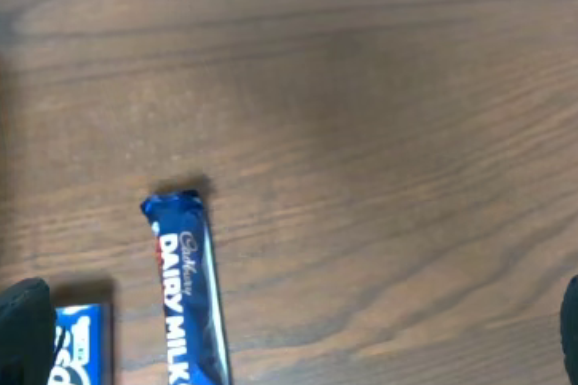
(1) In this picture, how far from the camera is the blue packet at (x=174, y=211)? A rough figure will do.
Solution: ~11 inches
(2) left shift needed to align gripper with the blue packet at (x=174, y=211)? (yes/no)
Solution: Yes
